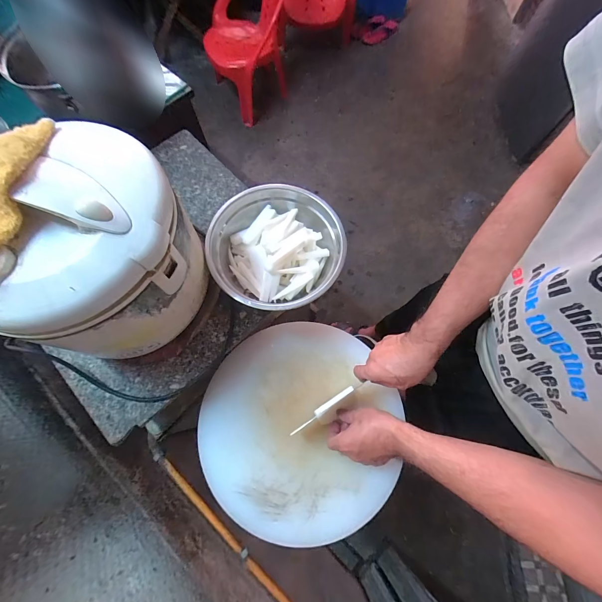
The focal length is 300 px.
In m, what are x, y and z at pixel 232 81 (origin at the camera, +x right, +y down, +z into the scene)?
(-0.457, -1.464, 2.010)

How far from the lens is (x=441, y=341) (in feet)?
1.295

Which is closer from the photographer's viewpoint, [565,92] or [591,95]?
[591,95]

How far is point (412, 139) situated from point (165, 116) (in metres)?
1.538

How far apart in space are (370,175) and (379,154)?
14.5 cm

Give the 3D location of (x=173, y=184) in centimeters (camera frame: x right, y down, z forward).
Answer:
(-26.8, -24.4, 63.3)

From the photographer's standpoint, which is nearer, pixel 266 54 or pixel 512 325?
pixel 512 325

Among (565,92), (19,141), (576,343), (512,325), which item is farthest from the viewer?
(565,92)

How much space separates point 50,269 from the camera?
11.70 inches

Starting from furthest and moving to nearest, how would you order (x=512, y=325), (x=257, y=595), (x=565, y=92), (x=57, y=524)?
(x=565, y=92) → (x=257, y=595) → (x=57, y=524) → (x=512, y=325)

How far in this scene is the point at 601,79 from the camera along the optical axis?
237 mm

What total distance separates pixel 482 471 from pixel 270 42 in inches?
81.49

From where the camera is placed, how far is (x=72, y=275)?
11.68 inches

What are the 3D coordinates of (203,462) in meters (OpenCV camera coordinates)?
(-0.169, 0.278, 0.519)

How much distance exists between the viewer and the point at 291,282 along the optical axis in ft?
1.754

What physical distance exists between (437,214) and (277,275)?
53.24 inches

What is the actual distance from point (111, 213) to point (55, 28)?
0.481m

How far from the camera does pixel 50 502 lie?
0.351 meters

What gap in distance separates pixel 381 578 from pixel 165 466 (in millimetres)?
821

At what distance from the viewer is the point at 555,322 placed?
0.793ft

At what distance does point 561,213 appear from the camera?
0.873 feet

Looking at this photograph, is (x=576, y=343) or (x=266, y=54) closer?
(x=576, y=343)

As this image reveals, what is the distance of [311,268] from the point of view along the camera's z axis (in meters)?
0.522
